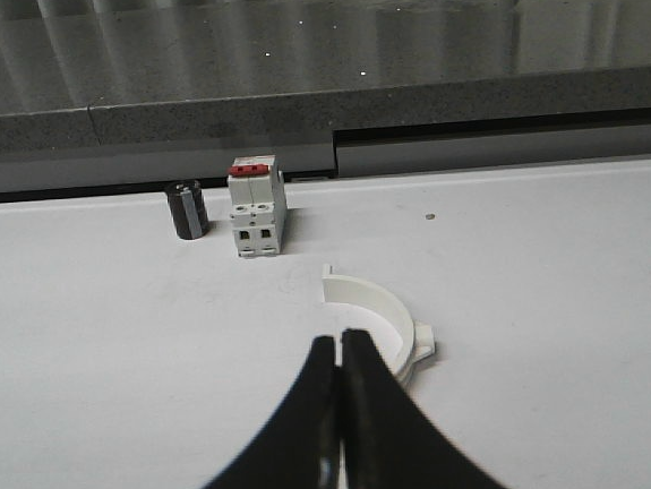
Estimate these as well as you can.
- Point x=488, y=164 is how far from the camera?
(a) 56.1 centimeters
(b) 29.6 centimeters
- a
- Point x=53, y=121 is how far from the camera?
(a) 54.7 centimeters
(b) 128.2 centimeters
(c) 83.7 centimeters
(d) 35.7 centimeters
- a
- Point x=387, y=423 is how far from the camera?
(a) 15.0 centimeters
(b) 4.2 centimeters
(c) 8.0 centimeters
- c
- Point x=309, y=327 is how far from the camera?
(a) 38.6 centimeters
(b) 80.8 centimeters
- a
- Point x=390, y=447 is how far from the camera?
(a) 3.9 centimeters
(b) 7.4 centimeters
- b
